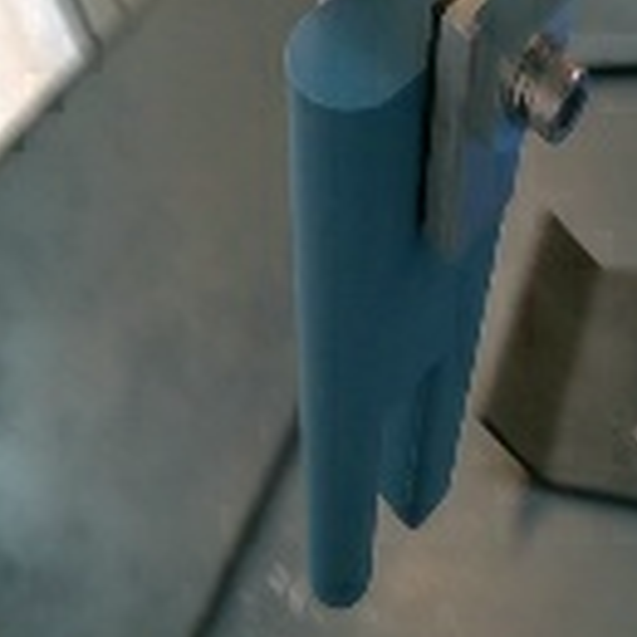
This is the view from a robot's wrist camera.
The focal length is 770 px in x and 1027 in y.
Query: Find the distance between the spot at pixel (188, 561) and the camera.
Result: 0.394 m
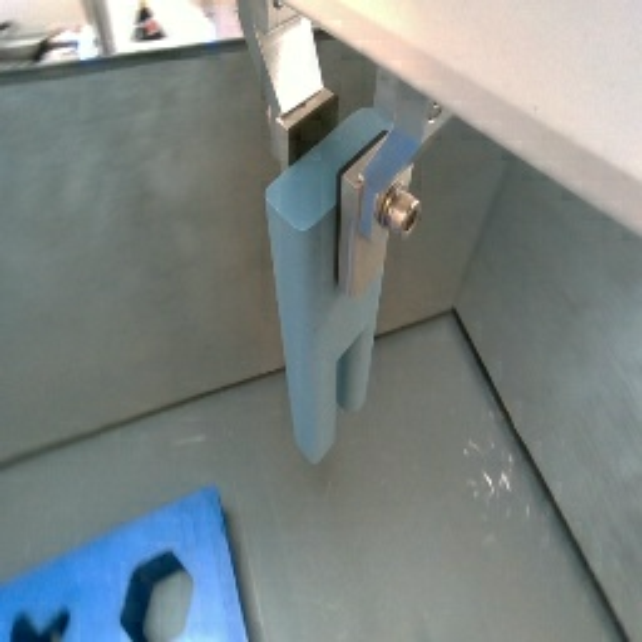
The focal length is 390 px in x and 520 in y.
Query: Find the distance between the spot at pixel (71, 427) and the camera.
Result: 0.321 m
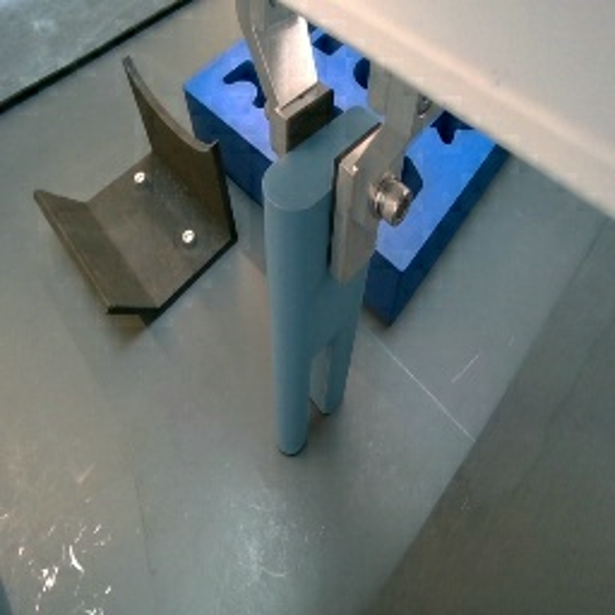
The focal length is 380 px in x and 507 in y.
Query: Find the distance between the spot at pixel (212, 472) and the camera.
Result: 0.236 m
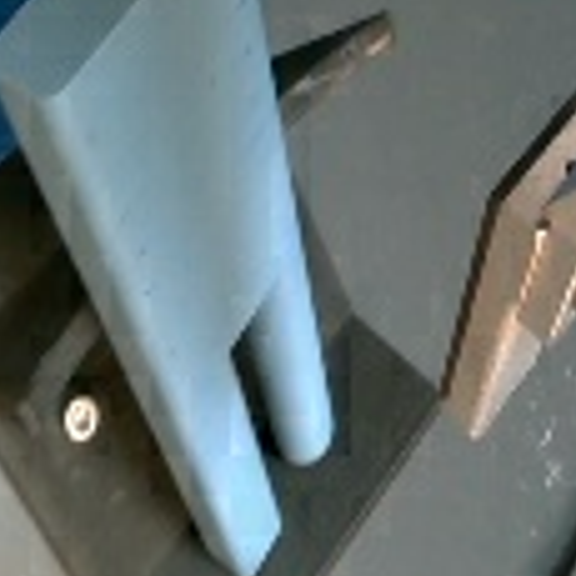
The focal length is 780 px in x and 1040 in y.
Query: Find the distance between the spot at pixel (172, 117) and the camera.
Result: 0.147 m
